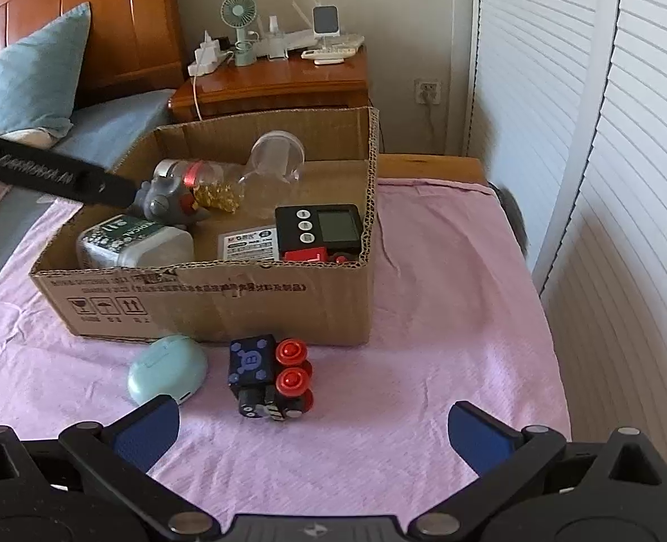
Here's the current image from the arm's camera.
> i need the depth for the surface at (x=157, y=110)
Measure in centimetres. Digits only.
91.4
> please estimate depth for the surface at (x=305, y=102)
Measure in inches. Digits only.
36.0
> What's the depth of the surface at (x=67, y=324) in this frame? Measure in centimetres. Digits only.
29.4
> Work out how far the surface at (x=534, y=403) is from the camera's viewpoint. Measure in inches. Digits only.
9.3
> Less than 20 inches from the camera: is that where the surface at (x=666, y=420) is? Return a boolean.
True
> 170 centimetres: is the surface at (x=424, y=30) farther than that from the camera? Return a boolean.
False
